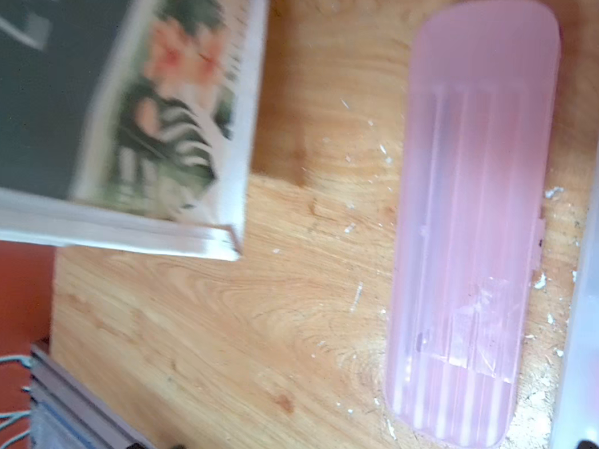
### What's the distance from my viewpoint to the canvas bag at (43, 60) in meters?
~0.179 meters

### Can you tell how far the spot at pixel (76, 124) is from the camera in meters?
~0.188 meters

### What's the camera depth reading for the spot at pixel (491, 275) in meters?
~0.191 meters

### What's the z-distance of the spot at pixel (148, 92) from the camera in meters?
~0.207 meters

